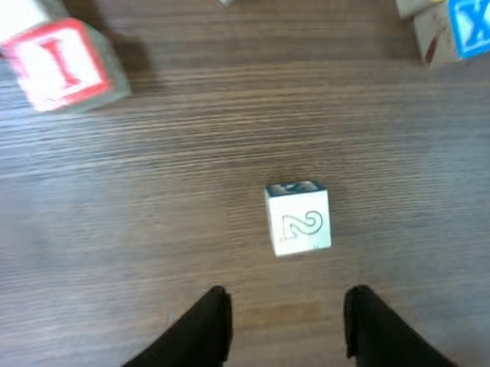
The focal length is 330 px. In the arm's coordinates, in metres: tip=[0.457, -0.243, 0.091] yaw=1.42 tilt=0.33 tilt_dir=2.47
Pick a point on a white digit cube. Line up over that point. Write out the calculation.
White digit cube: at (299, 217)
Spot straight below the gripper: (266, 225)
Error right in the image ~ 0.015 m
Error up in the image ~ 0.005 m
Image right, in the arm's axes = (cos(yaw), sin(yaw)) = (cos(1.42), sin(1.42)) = (0.150, 0.989)
Image up, in the arm's axes = (-sin(yaw), cos(yaw)) = (-0.989, 0.150)
Move = error right * image right + error up * image up = 0.015 * (0.150, 0.989) + 0.005 * (-0.989, 0.150) = (-0.003, 0.016) m
Target = tip + move = (0.457, -0.243) + (-0.003, 0.016) = (0.454, -0.227) m
Distance to move = sqrt((-0.003)**2 + 0.016**2) = 0.016 m
Already lined up (within 0.02 m)? 0.016 < 0.02, so yes
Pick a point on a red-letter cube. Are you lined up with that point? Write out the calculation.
Red-letter cube: at (62, 63)
Spot straight below the gripper: (266, 225)
Error right in the image ~ -0.084 m
Error up in the image ~ 0.075 m
Image right, in the arm's axes = (cos(yaw), sin(yaw)) = (cos(1.42), sin(1.42)) = (0.150, 0.989)
Image up, in the arm's axes = (-sin(yaw), cos(yaw)) = (-0.989, 0.150)
Move = error right * image right + error up * image up = -0.084 * (0.150, 0.989) + 0.075 * (-0.989, 0.150) = (-0.087, -0.072) m
Target = tip + move = (0.457, -0.243) + (-0.087, -0.072) = (0.370, -0.315) m
Distance to move = sqrt((-0.087)**2 + (-0.072)**2) = 0.113 m
Lined up (within 0.02 m)? 0.113 >= 0.02, so no
